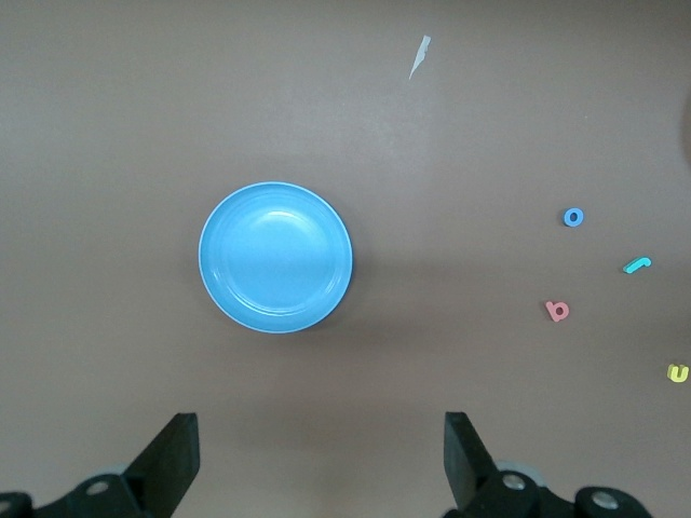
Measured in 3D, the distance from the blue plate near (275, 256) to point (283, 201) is 2.9in.
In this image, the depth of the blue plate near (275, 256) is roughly 21.8in.
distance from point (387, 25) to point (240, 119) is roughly 8.4in
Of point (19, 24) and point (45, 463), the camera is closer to point (19, 24).
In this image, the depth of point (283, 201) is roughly 21.1in.
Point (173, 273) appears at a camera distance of 22.2in.
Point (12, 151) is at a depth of 21.1in.
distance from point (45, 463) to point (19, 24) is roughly 23.7in
